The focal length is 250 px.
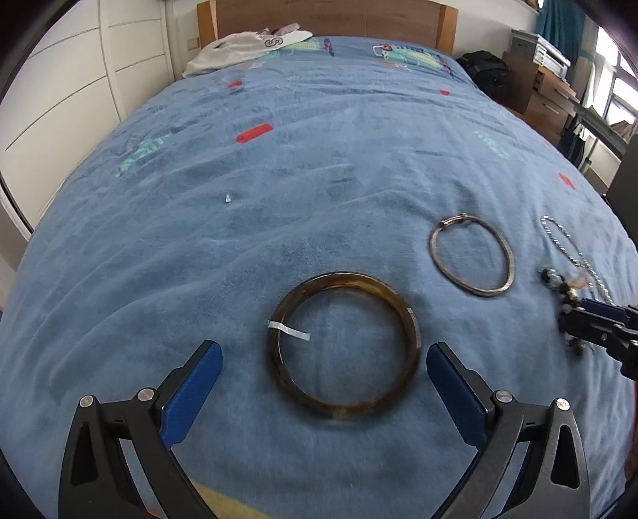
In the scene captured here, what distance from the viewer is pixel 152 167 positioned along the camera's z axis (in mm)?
218

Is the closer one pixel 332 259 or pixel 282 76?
pixel 332 259

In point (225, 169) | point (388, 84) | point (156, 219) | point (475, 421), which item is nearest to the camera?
point (475, 421)

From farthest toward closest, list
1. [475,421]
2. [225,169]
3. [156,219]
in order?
[225,169] → [156,219] → [475,421]

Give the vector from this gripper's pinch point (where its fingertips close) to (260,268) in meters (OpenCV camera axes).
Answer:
(-0.036, -0.037, 0.008)

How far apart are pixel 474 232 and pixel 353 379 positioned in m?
0.141

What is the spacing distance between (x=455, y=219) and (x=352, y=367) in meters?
0.135

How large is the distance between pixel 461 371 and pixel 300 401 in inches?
2.79

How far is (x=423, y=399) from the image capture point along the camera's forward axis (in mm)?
102

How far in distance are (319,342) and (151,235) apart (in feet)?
0.493

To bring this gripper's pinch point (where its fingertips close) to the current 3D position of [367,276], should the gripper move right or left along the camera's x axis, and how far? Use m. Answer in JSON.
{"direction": "right", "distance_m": 0.024}

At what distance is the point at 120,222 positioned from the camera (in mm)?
166

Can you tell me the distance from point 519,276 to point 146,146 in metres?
0.473

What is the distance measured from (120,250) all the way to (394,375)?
212mm

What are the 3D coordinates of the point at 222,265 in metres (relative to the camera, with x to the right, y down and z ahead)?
(-0.061, -0.004, 0.139)

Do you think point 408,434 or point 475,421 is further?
point 408,434

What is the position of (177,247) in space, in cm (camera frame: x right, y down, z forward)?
(-10.1, -1.7, 14.6)

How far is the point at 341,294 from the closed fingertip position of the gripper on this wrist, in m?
0.025

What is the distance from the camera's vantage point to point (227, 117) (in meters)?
0.286

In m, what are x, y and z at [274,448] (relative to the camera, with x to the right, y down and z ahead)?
(-0.023, 0.081, 0.090)

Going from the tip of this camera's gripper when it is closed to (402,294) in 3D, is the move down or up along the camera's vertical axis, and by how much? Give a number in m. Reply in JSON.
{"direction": "up", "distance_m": 0.022}

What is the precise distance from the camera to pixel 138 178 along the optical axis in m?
0.207

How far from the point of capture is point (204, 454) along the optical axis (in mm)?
84

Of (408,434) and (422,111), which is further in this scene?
(422,111)

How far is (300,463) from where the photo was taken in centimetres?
8.6

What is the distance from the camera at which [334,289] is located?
0.132m

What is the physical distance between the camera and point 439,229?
0.161 metres
